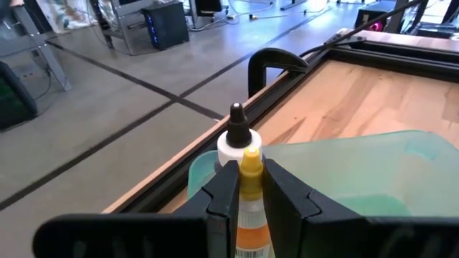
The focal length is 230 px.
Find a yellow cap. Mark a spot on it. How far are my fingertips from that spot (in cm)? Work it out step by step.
Where the fingertips would meet: at (252, 171), depth ≈ 11.0 cm
Yellow cap: at (251, 165), depth ≈ 9.6 cm
Ahead = object depth - fingertip depth = 9.6 - 11.0 = -1.4 cm
Right of the fingertips ≈ -0.2 cm
Down from the fingertips ≈ -0.5 cm
Distance = √(ahead² + right² + down²) = √((-1.4)² + (-0.2)² + (-0.5)²) = 1.5 cm
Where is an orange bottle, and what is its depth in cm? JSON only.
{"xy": [252, 239], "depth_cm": 10.9}
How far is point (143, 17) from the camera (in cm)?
292.5
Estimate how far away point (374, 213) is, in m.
0.20
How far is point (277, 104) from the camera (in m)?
0.33
